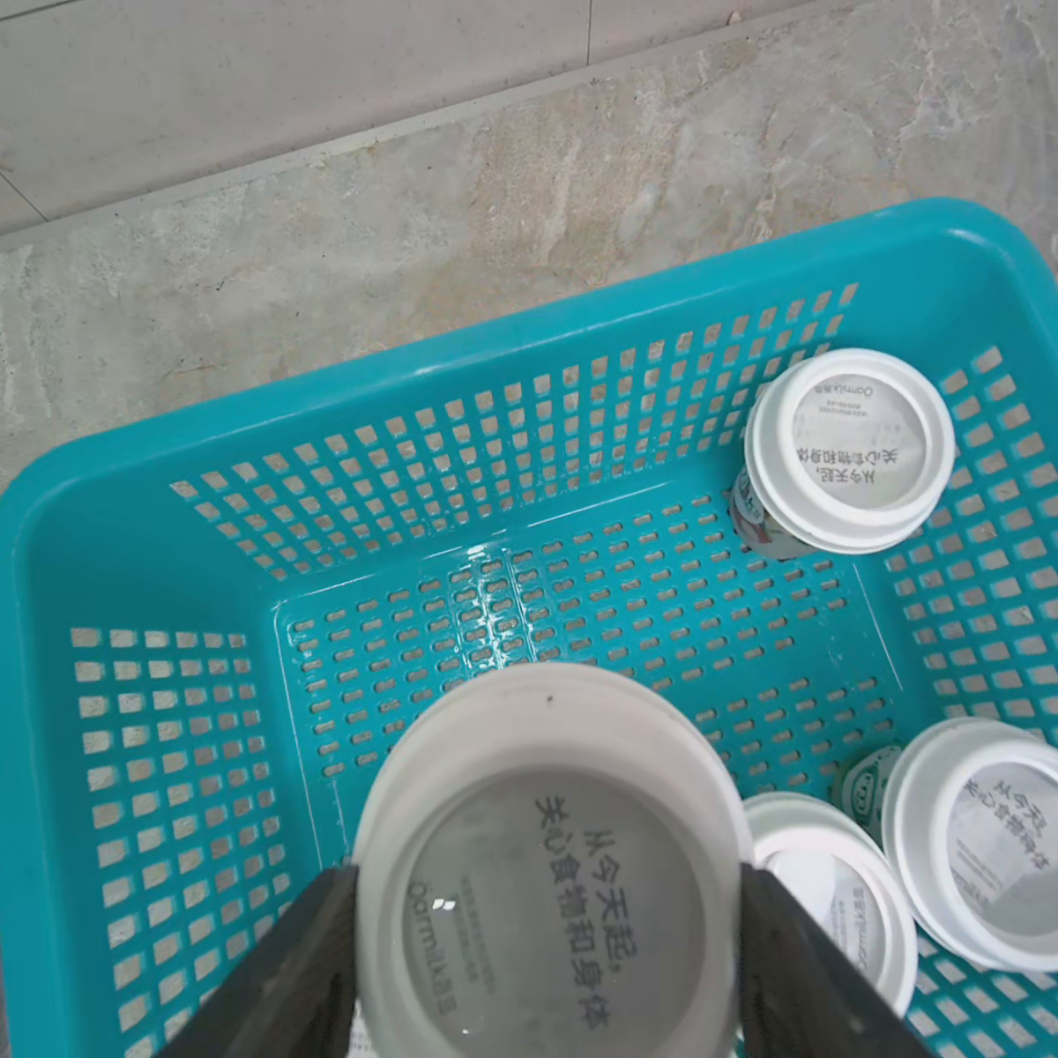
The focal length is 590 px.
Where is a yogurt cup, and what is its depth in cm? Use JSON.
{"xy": [842, 479], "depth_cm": 22.2}
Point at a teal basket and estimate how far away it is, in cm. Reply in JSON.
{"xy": [266, 563], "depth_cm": 25.0}
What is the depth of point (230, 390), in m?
0.294
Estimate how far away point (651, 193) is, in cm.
31.3
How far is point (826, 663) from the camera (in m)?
0.266
